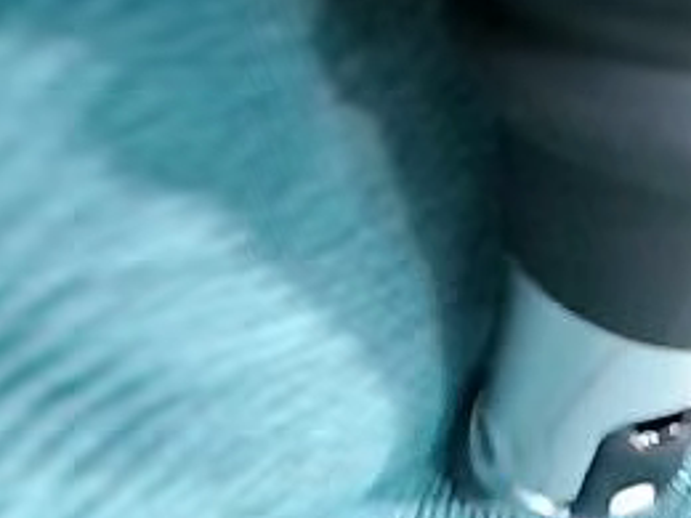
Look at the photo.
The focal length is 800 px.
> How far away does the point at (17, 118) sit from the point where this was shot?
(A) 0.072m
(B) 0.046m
(A)
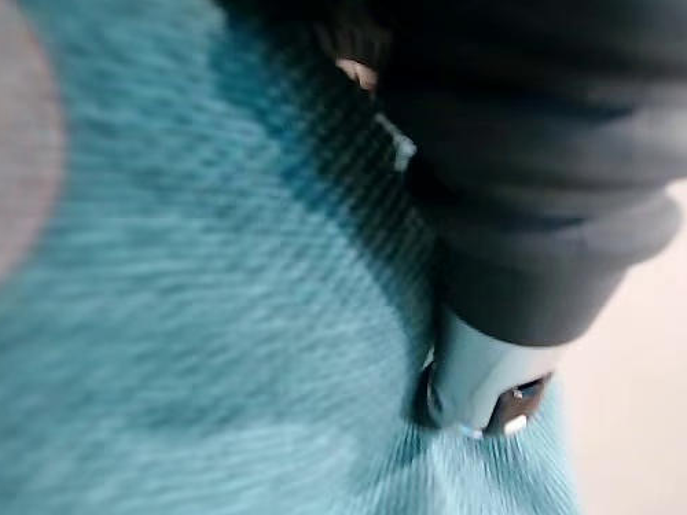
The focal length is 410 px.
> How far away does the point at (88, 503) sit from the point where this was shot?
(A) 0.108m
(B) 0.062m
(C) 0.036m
(B)
